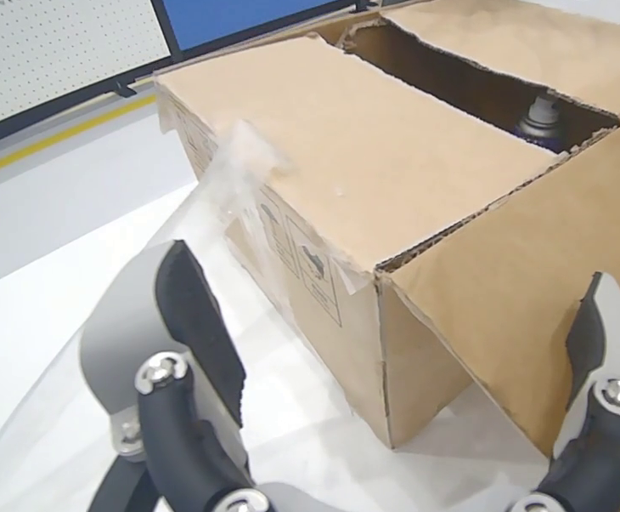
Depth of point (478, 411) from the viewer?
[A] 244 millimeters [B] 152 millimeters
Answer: [A] 244 millimeters
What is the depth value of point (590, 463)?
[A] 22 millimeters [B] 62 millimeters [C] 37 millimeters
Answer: [B] 62 millimeters
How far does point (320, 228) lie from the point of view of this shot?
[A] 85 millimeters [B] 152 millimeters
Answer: [B] 152 millimeters
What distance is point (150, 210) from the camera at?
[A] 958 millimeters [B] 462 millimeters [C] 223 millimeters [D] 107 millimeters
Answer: [B] 462 millimeters
